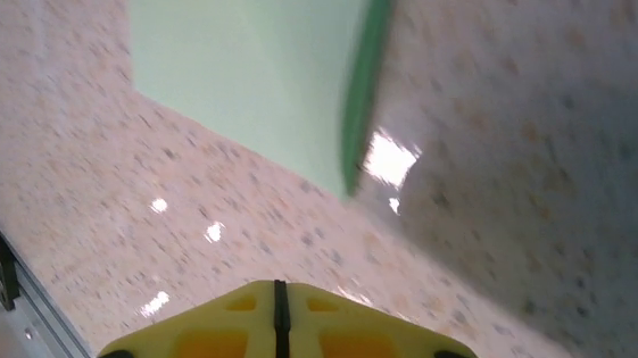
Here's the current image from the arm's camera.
Camera-to-sheet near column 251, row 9 range? It's about 4.5 inches away.
how far should the hand go to the side and up or down to be in front of the sheet Correction is 0.3 inches left and 2.0 inches up.
